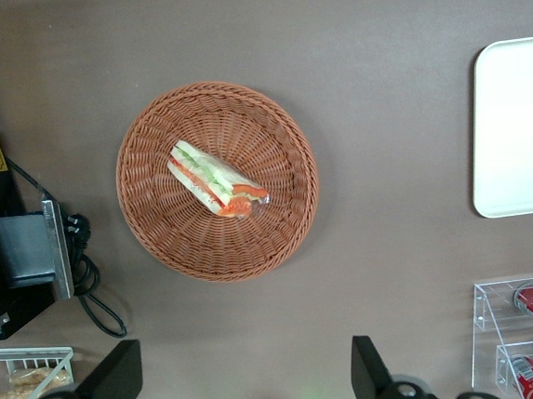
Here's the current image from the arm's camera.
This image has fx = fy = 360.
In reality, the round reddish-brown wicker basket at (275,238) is 29.4 cm wide.
